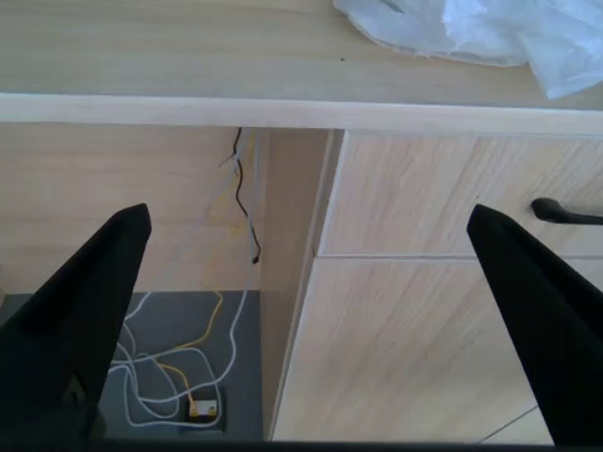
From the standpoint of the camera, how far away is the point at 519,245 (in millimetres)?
112

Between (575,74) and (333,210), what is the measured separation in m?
0.17

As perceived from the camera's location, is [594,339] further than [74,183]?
No

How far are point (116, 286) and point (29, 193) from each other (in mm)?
960

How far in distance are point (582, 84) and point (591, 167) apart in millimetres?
94

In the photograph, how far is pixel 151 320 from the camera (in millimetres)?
1125

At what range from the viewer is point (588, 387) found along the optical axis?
0.08 metres

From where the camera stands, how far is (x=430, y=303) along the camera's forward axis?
426mm

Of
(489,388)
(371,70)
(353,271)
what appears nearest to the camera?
(371,70)

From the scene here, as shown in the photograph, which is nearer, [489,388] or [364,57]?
[364,57]

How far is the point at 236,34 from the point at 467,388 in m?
0.59

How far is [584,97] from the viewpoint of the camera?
0.28m

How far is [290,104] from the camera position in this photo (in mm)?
243

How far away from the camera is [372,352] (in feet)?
1.65

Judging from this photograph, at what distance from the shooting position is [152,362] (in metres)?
1.06

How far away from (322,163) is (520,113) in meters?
0.13

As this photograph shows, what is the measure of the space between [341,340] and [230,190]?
52.5 cm

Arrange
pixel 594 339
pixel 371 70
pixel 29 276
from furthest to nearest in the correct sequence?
pixel 29 276 > pixel 371 70 > pixel 594 339

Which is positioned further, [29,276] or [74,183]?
[29,276]

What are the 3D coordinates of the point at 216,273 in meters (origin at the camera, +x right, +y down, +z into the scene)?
(-0.236, 0.133, 1.135)

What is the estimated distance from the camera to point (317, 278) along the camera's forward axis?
38.1 cm

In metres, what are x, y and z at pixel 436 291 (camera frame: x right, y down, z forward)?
(0.134, 0.066, 0.413)

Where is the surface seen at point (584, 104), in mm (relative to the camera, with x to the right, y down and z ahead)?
(184, -79, 274)
